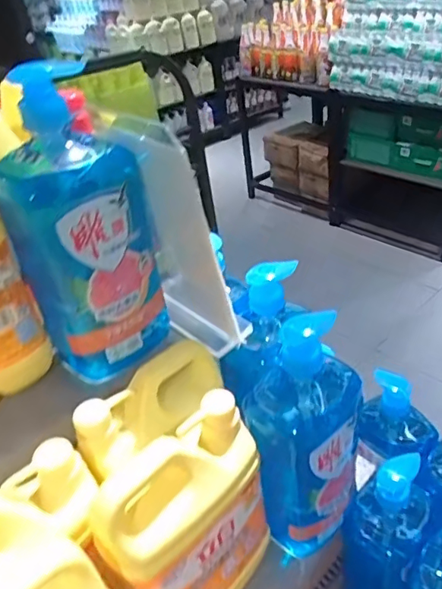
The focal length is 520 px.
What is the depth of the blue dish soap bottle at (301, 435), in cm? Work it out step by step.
Opposite edges: (284, 322), (333, 536)
Physical size ≈ 21.1 cm
Size in pixels = √((333 - 284)² + (536 - 322)²) = 220 px
Distance from the camera = focal length · physical size / size in pixels = 520 · 21.1 / 220 = 49.9 cm
